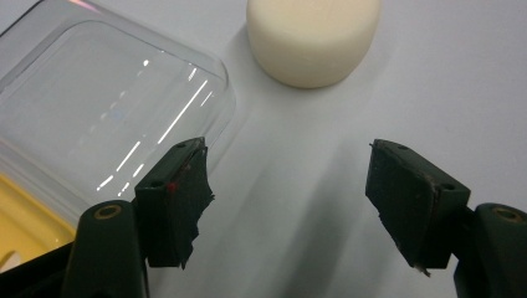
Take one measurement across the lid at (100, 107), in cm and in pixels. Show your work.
True span ≈ 12.3 cm
Opposite edges: (53, 210), (138, 25)
Apparent span = √((138 - 53)² + (210 - 25)²) = 204 px
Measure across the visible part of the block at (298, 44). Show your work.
True span ≈ 5.7 cm
Opposite edges: (250, 44), (369, 44)
Apparent span = 369 - 250 = 119 px
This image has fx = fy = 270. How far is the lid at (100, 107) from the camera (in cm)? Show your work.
Distance = focal length · true span / apparent span = 270 · 12.3 / 204 = 16.3 cm
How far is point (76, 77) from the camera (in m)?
0.17
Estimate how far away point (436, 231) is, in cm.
6.8
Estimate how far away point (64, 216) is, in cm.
13.0
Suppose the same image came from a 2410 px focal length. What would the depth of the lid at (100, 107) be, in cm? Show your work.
Distance = focal length · true span / apparent span = 2410 · 12.3 / 204 = 145.3 cm
